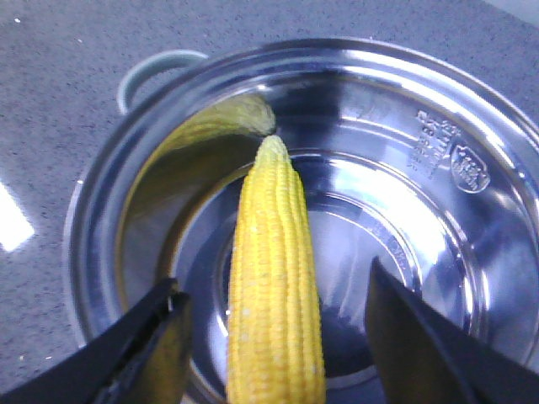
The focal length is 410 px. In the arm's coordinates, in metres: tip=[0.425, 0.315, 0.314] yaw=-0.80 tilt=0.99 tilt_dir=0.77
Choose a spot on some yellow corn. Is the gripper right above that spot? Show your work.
Yellow corn: at (275, 361)
Spot straight below the gripper: (280, 377)
Offset right in the image ≈ -0.002 m
Offset up in the image ≈ 0.007 m
Image right, in the arm's axes = (cos(yaw), sin(yaw)) = (cos(-0.80), sin(-0.80)) = (0.697, -0.717)
Image up, in the arm's axes = (-sin(yaw), cos(yaw)) = (0.717, 0.697)
Move = offset right * image right + offset up * image up = -0.002 * (0.697, -0.717) + 0.007 * (0.717, 0.697) = (0.004, 0.006) m
Goal = tip + move = (0.425, 0.315) + (0.004, 0.006) = (0.429, 0.321) m
Distance to move = sqrt(0.004^2 + 0.006^2) = 0.007 m
Lined up (within 0.02 m)? 0.007 < 0.02, so yes
